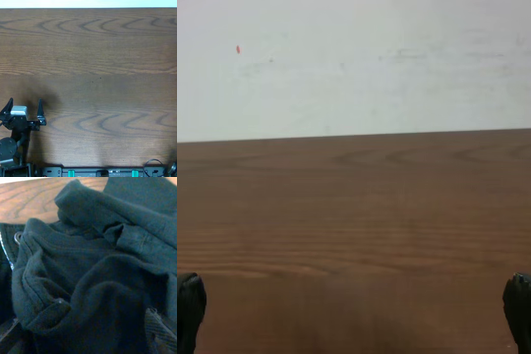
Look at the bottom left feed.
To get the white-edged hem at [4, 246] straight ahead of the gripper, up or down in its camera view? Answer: up
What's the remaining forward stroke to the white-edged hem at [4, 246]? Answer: 4 centimetres
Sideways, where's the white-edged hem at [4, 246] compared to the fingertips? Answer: 6 centimetres to the left
